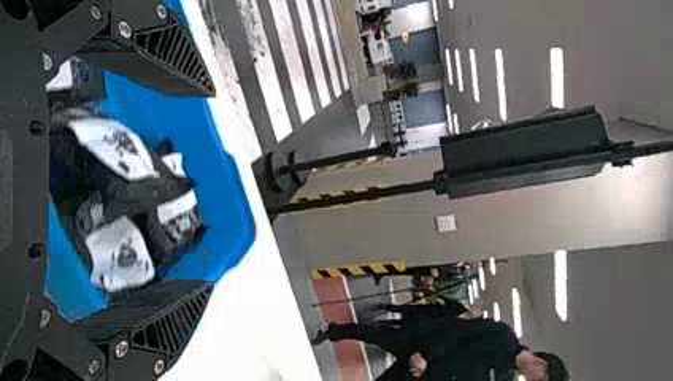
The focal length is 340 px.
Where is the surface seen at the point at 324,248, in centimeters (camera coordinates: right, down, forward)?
(-10.1, 48.7, 282.3)

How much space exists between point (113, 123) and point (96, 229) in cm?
9.2

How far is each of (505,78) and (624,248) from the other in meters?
3.67

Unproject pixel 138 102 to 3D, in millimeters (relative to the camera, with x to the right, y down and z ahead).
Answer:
(-226, -99, 390)

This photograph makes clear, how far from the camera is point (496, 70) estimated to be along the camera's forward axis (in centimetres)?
634.7

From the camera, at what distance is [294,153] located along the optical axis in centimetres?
306.9

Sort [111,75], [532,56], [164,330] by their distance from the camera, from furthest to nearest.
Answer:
[532,56] > [111,75] > [164,330]

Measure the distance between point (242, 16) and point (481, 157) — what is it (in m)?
1.94

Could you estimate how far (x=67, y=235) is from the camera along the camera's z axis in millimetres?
254

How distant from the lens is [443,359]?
2.35 meters

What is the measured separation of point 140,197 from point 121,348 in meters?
0.18

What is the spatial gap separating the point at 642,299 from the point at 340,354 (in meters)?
2.69

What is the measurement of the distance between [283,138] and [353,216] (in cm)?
87.5

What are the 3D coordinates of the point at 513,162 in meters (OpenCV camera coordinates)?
(0.836, -0.126, 1.620)

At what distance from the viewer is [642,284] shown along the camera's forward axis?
2.86 m

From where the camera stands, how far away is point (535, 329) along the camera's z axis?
592.2cm

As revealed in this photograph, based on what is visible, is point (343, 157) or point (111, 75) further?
point (343, 157)

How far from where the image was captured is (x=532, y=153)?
5.265 ft

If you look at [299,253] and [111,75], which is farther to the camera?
[299,253]

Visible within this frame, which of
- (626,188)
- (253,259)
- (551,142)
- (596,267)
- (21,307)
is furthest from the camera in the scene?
(596,267)

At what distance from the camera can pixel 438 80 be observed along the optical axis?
11967mm

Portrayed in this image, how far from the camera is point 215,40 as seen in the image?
2049 millimetres

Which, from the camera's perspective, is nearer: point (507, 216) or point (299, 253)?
point (507, 216)
